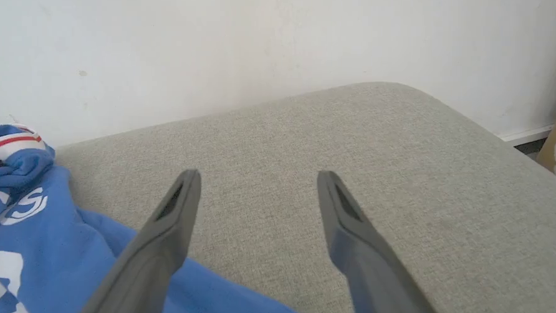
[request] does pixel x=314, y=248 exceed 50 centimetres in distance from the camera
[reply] nope
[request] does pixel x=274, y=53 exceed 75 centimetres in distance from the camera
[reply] nope
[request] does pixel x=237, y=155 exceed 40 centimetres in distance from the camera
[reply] nope
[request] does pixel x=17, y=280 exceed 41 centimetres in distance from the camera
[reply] nope
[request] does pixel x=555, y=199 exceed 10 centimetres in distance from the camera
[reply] yep
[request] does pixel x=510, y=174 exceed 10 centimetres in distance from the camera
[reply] yep
